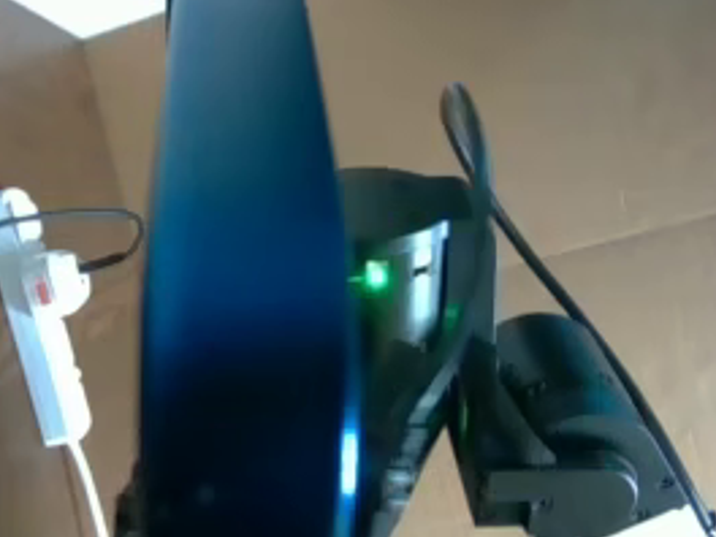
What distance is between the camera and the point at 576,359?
34.4 centimetres

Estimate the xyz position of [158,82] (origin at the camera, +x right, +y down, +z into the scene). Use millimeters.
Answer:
(-245, -228, 1057)

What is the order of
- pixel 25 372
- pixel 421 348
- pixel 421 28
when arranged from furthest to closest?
1. pixel 421 28
2. pixel 25 372
3. pixel 421 348

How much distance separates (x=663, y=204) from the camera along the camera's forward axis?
40.44 inches

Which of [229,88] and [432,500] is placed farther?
[432,500]

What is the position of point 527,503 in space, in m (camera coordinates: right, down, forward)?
(0.058, 0.083, 0.323)

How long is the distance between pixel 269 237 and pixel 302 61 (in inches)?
0.94

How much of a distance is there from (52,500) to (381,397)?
452 mm

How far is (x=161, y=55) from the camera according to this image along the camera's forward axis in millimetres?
1056

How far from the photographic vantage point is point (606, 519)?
0.33m

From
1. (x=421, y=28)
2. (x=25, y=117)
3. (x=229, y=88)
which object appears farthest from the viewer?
(x=421, y=28)

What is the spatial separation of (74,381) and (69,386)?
13 millimetres

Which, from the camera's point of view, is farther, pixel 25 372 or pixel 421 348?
pixel 25 372

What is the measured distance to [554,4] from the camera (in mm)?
1005

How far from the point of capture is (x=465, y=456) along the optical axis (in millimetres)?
334

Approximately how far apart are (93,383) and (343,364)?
0.76 m

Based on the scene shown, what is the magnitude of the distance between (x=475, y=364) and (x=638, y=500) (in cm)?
7.6

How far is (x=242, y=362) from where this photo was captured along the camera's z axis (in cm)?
5.2

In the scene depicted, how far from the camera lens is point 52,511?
651 mm

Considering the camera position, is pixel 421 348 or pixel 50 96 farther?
pixel 50 96

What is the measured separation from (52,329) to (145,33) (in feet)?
1.67

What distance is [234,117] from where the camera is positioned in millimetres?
67

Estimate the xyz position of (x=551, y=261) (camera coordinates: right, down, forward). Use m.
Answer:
(0.211, -0.008, 1.029)
